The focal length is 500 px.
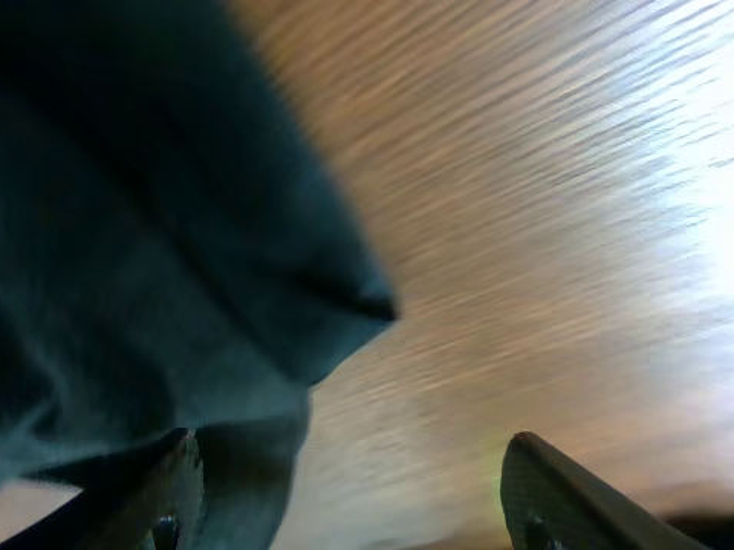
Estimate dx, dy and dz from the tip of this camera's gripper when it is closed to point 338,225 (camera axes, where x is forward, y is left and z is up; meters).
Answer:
(0.021, 0.004, 0.046)

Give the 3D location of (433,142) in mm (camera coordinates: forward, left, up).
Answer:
(104, -14, 28)

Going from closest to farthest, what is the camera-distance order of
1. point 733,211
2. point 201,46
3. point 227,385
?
point 201,46 → point 733,211 → point 227,385

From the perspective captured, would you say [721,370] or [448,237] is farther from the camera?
[721,370]

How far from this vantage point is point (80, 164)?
0.103 metres

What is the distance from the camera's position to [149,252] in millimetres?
116

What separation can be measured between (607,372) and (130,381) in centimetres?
13.5

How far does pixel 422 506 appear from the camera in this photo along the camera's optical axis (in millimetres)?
201

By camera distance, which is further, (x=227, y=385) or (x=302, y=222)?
(x=227, y=385)

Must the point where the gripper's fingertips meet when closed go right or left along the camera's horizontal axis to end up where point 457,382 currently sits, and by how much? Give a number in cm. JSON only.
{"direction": "right", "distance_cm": 3.1}

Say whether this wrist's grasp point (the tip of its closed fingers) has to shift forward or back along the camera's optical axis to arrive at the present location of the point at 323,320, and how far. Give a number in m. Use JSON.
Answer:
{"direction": "forward", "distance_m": 0.038}

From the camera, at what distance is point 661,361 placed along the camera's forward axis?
0.474 ft

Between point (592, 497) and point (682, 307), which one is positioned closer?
point (592, 497)

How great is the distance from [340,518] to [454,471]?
5.9 centimetres

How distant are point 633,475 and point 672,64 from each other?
150mm

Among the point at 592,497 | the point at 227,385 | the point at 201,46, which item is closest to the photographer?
the point at 592,497

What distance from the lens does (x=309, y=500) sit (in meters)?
0.200

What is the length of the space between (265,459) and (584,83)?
142 millimetres

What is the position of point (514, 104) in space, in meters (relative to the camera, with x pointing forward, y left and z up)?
(0.099, -0.029, 0.034)

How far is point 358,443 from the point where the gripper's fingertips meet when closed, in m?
0.083

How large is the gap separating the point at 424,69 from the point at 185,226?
0.063m

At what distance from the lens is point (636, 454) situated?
175 mm

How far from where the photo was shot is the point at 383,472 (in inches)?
7.28

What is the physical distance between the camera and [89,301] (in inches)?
4.69

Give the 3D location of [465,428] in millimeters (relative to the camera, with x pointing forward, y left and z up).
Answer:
(166, -33, -51)

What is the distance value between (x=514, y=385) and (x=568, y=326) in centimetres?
2.7

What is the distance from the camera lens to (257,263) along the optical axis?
121mm
